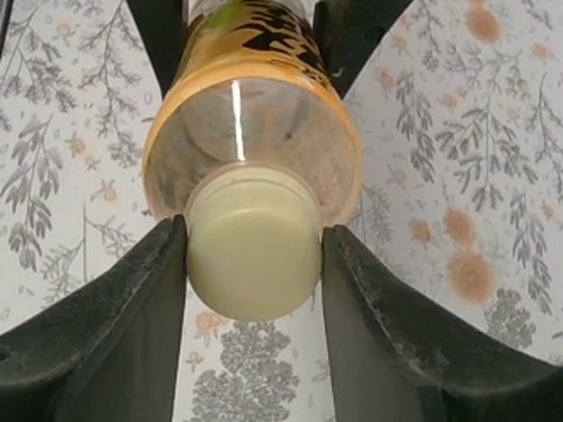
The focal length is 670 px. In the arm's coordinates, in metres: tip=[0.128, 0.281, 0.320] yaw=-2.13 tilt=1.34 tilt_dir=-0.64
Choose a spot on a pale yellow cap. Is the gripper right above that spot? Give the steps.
Pale yellow cap: pixel (254, 239)
Going straight down, the gripper lands at: (252, 238)
Gap right in the image ≈ -0.003 m
Gap up in the image ≈ -0.003 m
Image right, in the arm's axes = (cos(yaw), sin(yaw)) = (cos(-2.13), sin(-2.13)) = (-0.531, -0.848)
Image up, in the arm's axes = (-sin(yaw), cos(yaw)) = (0.848, -0.531)
Move = gap right * image right + gap up * image up = -0.003 * (-0.531, -0.848) + (-0.003) * (0.848, -0.531) = (-0.001, 0.004) m
Goal = tip + move = (0.128, 0.281) + (-0.001, 0.004) = (0.127, 0.285) m
Length of the move = sqrt((-0.001)^2 + 0.004^2) = 0.004 m
Lined up (within 0.02 m)? 0.004 < 0.02, so yes
